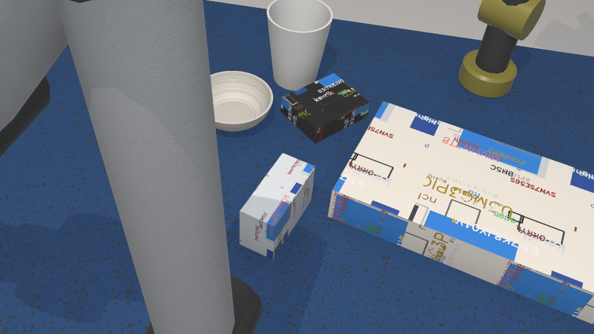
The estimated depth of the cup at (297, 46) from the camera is 81.0 centimetres.
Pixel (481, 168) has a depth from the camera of 72.8 centimetres.
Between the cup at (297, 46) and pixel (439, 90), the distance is 23.1 centimetres.
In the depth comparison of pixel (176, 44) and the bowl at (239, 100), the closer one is pixel (176, 44).
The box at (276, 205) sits 65.4 centimetres from the camera.
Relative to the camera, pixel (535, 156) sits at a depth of 74.8 centimetres.
